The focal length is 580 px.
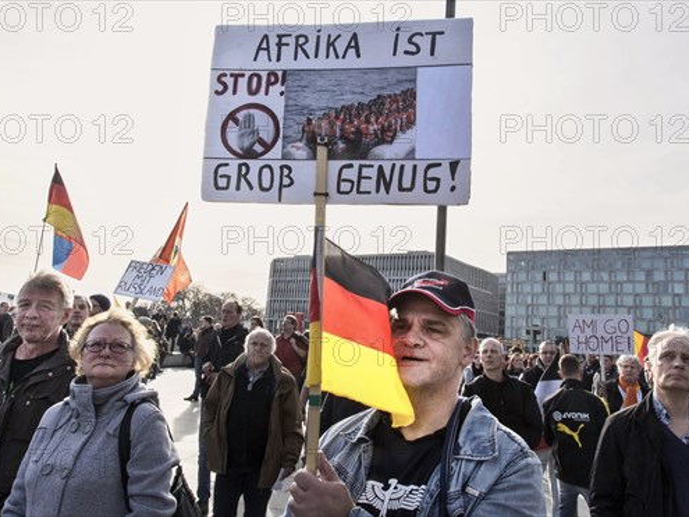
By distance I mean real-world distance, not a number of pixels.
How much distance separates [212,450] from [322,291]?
3.43m

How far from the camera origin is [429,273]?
6.82 ft

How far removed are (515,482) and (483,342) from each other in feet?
14.6

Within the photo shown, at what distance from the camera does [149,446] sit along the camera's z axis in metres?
2.64

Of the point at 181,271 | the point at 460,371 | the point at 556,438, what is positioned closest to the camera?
the point at 460,371

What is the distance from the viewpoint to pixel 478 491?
1.63m

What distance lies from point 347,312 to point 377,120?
1469 mm

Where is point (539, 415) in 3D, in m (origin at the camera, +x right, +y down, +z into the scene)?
(1.89, 1.52, 5.62)

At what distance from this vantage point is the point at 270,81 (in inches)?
127

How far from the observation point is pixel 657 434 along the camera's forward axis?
3.14 m

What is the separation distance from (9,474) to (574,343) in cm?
1087

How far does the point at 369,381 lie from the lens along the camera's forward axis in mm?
1865

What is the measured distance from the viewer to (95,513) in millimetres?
2515

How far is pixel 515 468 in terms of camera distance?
1667 millimetres

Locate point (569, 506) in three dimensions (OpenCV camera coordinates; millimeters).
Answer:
(2287, 2512, 5871)

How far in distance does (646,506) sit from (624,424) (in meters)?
0.46

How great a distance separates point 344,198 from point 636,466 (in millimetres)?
2116

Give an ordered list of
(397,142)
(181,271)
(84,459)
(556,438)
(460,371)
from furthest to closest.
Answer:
(181,271) → (556,438) → (397,142) → (84,459) → (460,371)

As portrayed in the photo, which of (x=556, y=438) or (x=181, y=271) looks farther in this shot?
(x=181, y=271)

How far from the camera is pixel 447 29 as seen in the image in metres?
3.20

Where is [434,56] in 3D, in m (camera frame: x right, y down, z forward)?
(0.49, -1.10, 3.16)

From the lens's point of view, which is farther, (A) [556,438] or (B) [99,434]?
(A) [556,438]

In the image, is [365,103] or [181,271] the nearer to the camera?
[365,103]
